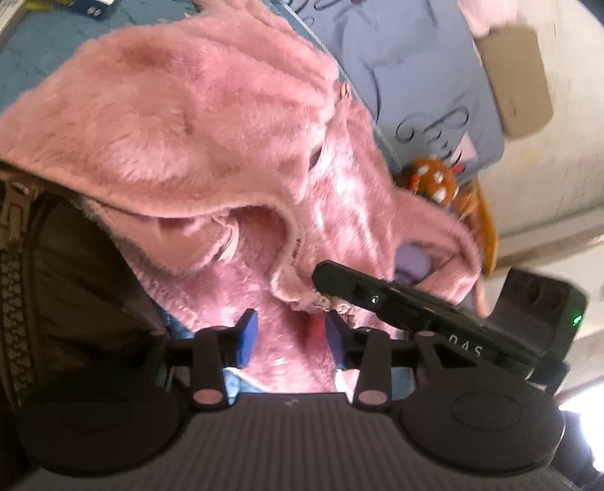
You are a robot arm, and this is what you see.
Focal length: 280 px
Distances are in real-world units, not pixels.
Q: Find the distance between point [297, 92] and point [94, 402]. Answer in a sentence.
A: Point [297, 92] and point [94, 402] sit about 0.317 meters from each other.
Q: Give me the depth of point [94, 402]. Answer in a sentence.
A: The camera sees point [94, 402] at a depth of 0.047 meters.
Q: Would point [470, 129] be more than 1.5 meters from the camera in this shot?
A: nope
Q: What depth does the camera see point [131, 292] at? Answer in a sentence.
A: The camera is separated from point [131, 292] by 0.108 meters.
